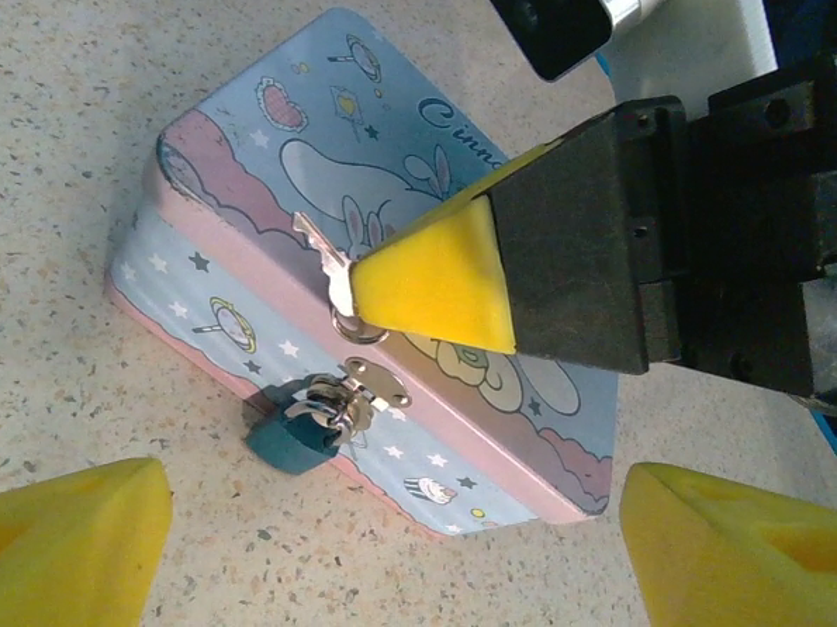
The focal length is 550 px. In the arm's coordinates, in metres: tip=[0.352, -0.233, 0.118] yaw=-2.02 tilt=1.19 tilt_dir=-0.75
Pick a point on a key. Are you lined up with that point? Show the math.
Key: at (320, 250)
Where the gripper would land if lowered straight down: (186, 565)
Offset right in the image: about -0.009 m, after correcting for the viewing angle (in raw pixels, the point is right of the landing spot)
Offset up in the image: about 0.061 m
Image right, in the arm's axes = (cos(yaw), sin(yaw)) = (cos(-2.02), sin(-2.02)) = (-0.434, -0.901)
Image up, in the arm's axes = (-sin(yaw), cos(yaw)) = (0.901, -0.434)
Move = offset right * image right + offset up * image up = -0.009 * (-0.434, -0.901) + 0.061 * (0.901, -0.434) = (0.059, -0.018) m
Target = tip + move = (0.352, -0.233) + (0.059, -0.018) = (0.411, -0.251) m
Length of the move = sqrt(0.059^2 + (-0.018)^2) = 0.062 m
Lined up (within 0.02 m)? 0.062 >= 0.02, so no
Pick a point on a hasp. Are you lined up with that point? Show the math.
Hasp: at (373, 387)
Where the gripper would land if lowered straight down: (186, 565)
Offset right in the image: about 0.025 m
Offset up in the image: about 0.043 m
Image right, in the arm's axes = (cos(yaw), sin(yaw)) = (cos(-2.02), sin(-2.02)) = (-0.434, -0.901)
Image up, in the arm's axes = (-sin(yaw), cos(yaw)) = (0.901, -0.434)
Move = offset right * image right + offset up * image up = 0.025 * (-0.434, -0.901) + 0.043 * (0.901, -0.434) = (0.028, -0.041) m
Target = tip + move = (0.352, -0.233) + (0.028, -0.041) = (0.380, -0.274) m
Length of the move = sqrt(0.028^2 + (-0.041)^2) = 0.050 m
Lined up (within 0.02 m)? 0.050 >= 0.02, so no
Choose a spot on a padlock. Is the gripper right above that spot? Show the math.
Padlock: at (297, 437)
Where the gripper would land if lowered straight down: (186, 565)
Offset right in the image: about 0.018 m
Offset up in the image: about 0.036 m
Image right, in the arm's axes = (cos(yaw), sin(yaw)) = (cos(-2.02), sin(-2.02)) = (-0.434, -0.901)
Image up, in the arm's axes = (-sin(yaw), cos(yaw)) = (0.901, -0.434)
Move = offset right * image right + offset up * image up = 0.018 * (-0.434, -0.901) + 0.036 * (0.901, -0.434) = (0.025, -0.032) m
Target = tip + move = (0.352, -0.233) + (0.025, -0.032) = (0.377, -0.265) m
Length of the move = sqrt(0.025^2 + (-0.032)^2) = 0.041 m
Lined up (within 0.02 m)? 0.041 >= 0.02, so no
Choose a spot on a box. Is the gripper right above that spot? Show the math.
Box: at (218, 165)
Where the gripper would land if lowered straight down: (186, 565)
Offset right in the image: about -0.037 m, after correcting for the viewing angle (in raw pixels, the point is right of the landing spot)
Offset up in the image: about 0.081 m
Image right, in the arm's axes = (cos(yaw), sin(yaw)) = (cos(-2.02), sin(-2.02)) = (-0.434, -0.901)
Image up, in the arm's axes = (-sin(yaw), cos(yaw)) = (0.901, -0.434)
Move = offset right * image right + offset up * image up = -0.037 * (-0.434, -0.901) + 0.081 * (0.901, -0.434) = (0.089, -0.002) m
Target = tip + move = (0.352, -0.233) + (0.089, -0.002) = (0.441, -0.235) m
Length of the move = sqrt(0.089^2 + (-0.002)^2) = 0.089 m
Lined up (within 0.02 m)? 0.089 >= 0.02, so no
